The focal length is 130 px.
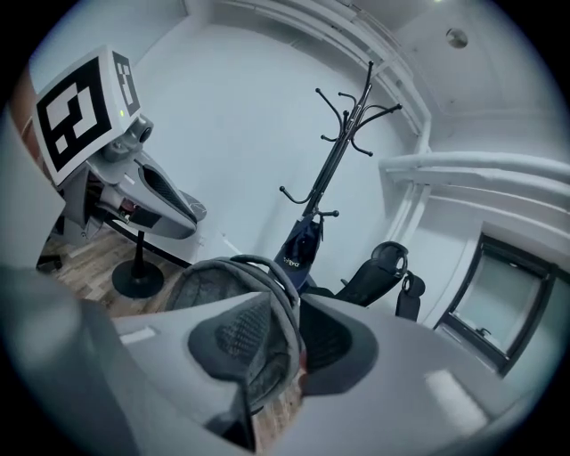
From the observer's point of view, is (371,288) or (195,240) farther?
(195,240)

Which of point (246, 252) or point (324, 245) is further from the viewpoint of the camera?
point (324, 245)

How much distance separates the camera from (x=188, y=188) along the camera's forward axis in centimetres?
100.6

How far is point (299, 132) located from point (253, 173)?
0.572 meters

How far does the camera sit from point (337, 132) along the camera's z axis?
1.140 m

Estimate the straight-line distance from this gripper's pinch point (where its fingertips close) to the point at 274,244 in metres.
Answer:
1.244

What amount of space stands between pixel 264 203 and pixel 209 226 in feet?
1.833

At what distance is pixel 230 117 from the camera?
905 millimetres

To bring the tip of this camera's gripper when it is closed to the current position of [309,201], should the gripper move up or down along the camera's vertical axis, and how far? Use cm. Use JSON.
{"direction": "up", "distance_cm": 15.6}

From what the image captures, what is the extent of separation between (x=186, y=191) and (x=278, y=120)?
102.5 cm

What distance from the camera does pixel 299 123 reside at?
1045mm

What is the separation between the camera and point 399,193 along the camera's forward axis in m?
1.550

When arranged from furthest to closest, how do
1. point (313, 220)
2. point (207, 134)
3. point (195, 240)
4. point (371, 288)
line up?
point (195, 240)
point (207, 134)
point (371, 288)
point (313, 220)

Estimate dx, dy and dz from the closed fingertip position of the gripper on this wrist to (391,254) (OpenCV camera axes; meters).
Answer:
(0.635, 0.107, 0.567)

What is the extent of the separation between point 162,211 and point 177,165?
130.3cm

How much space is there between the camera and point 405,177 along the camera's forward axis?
1227mm

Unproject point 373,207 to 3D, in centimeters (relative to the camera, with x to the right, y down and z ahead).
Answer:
(109.4, -24.6, 149.8)

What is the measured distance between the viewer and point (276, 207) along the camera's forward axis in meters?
1.233

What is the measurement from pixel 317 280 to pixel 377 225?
1069 millimetres

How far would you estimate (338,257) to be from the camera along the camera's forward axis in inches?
61.66

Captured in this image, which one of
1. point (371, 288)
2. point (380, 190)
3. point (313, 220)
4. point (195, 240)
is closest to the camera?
point (313, 220)

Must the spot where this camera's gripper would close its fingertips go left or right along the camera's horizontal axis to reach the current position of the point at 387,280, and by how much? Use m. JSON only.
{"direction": "right", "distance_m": 0.659}

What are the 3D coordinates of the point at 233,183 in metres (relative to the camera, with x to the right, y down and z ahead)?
(-0.455, -0.386, 1.085)

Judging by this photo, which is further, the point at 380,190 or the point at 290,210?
the point at 380,190

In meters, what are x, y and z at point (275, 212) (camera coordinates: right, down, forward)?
(-0.100, -0.142, 1.248)

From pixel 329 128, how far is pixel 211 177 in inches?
47.64

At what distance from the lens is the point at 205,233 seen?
1.148 m
